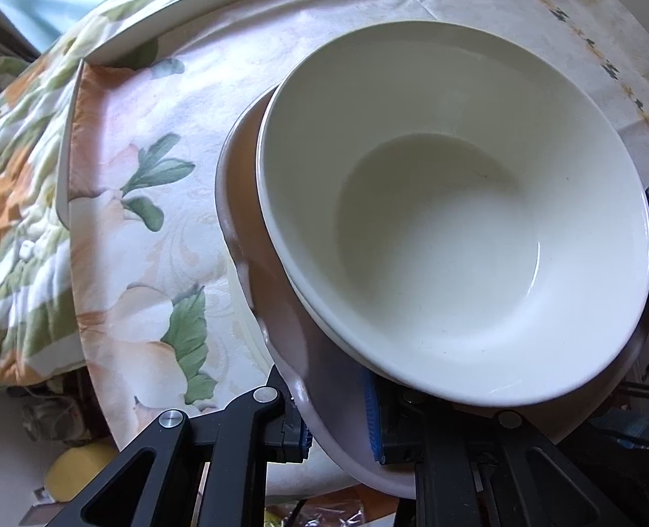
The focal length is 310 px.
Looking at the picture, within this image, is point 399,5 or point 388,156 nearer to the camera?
point 388,156

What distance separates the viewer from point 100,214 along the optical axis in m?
0.186

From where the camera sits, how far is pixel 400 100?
0.333 feet

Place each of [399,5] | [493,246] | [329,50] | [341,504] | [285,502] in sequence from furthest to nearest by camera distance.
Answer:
1. [341,504]
2. [399,5]
3. [285,502]
4. [493,246]
5. [329,50]

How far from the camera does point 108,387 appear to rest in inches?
6.25

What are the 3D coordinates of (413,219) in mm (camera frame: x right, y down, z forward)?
(31, -15, 105)

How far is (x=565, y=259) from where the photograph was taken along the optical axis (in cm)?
8.3

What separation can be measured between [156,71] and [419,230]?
0.268 metres

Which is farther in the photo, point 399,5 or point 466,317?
point 399,5

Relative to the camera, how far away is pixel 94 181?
0.191 m

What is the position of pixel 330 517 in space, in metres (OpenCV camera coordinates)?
(0.006, 0.772, 0.712)

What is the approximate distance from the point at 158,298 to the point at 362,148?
147 mm

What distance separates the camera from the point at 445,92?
0.099 m

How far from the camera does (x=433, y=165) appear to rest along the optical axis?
0.109 metres

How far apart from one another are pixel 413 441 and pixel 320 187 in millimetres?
79

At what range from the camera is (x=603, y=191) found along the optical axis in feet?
0.229

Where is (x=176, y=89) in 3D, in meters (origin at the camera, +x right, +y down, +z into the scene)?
(-0.122, -0.139, 0.203)

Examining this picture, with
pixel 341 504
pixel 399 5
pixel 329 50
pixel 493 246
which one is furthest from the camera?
pixel 341 504

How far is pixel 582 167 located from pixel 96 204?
285 millimetres

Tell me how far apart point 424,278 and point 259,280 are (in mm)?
54

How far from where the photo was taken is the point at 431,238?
10.3 centimetres

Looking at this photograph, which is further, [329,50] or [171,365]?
[171,365]

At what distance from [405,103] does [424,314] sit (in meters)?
0.077
